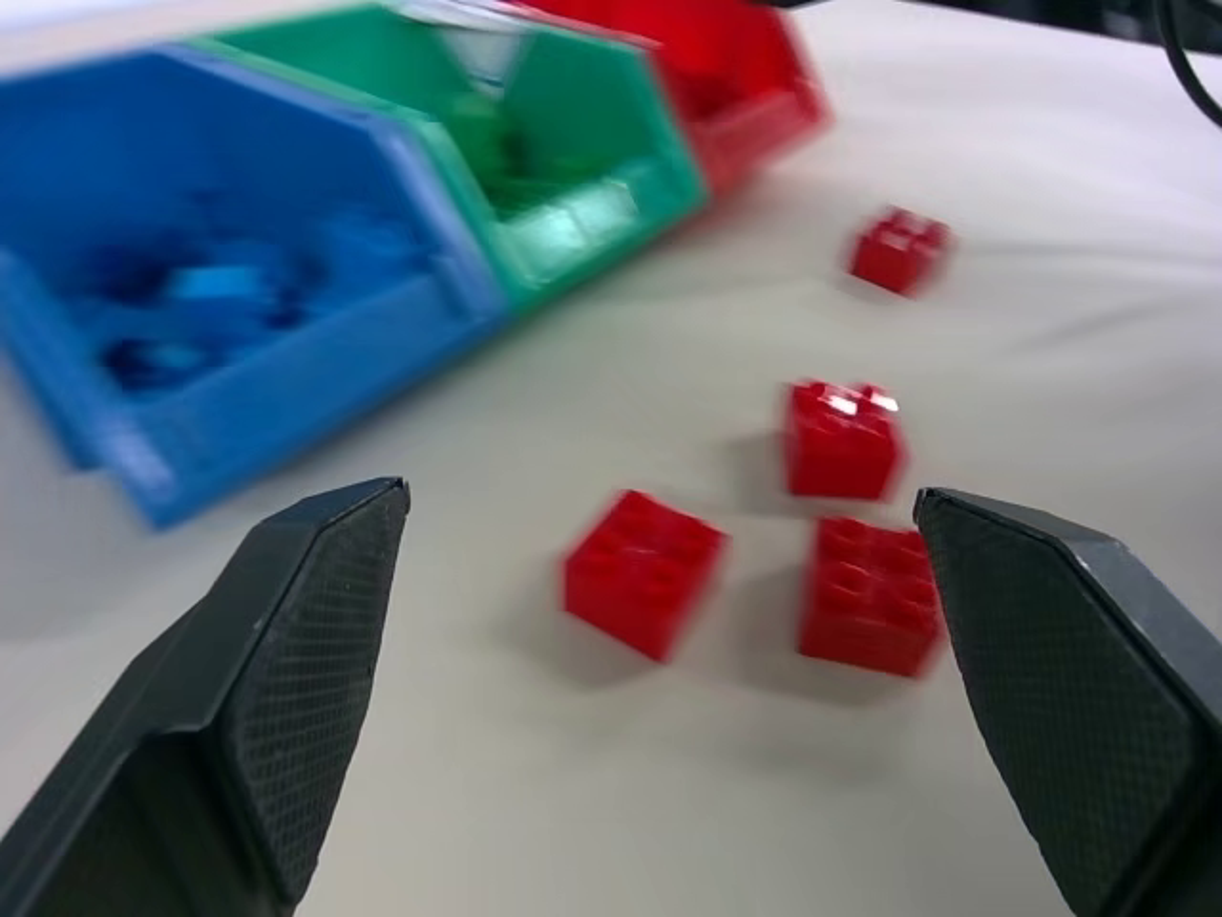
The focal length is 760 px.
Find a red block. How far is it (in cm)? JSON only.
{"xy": [638, 574], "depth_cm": 17.9}
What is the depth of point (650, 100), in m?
0.310
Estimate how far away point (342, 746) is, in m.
0.077
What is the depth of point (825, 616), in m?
0.171
